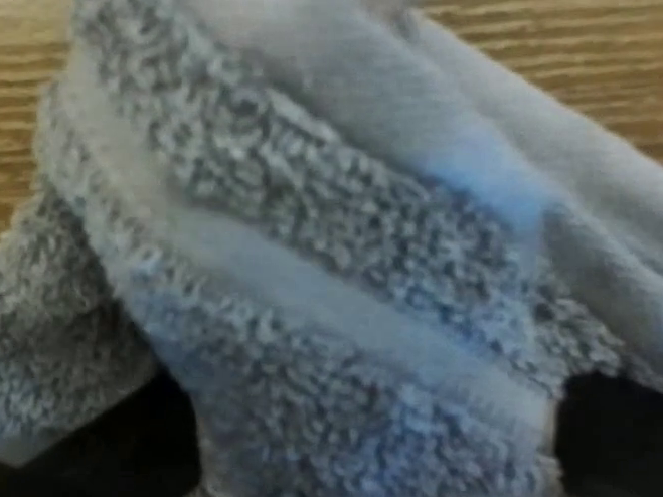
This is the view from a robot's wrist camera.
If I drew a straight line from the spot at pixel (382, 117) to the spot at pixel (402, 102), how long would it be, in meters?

0.004

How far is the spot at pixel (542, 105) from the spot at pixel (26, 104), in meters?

0.089

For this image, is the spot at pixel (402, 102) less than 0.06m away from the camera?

No

